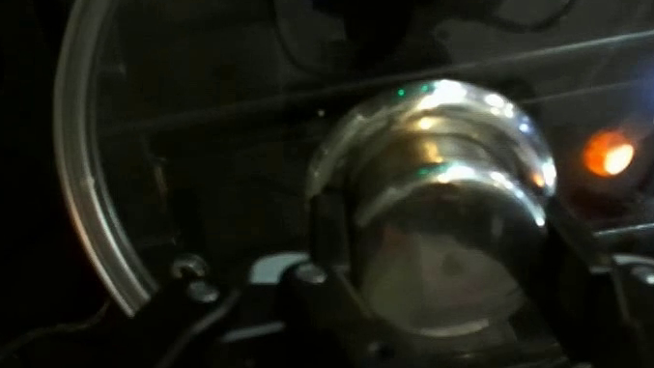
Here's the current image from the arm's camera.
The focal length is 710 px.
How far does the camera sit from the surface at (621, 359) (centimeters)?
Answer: Roughly 10.6 cm.
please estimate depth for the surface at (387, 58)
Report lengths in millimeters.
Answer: Roughly 189 mm.
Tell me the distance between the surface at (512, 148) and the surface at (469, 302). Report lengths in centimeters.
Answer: Roughly 3.5 cm.
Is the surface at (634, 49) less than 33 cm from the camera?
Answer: Yes.
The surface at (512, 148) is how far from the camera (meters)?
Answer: Roughly 0.158 m.
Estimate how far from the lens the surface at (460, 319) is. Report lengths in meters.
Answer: Roughly 0.156 m.
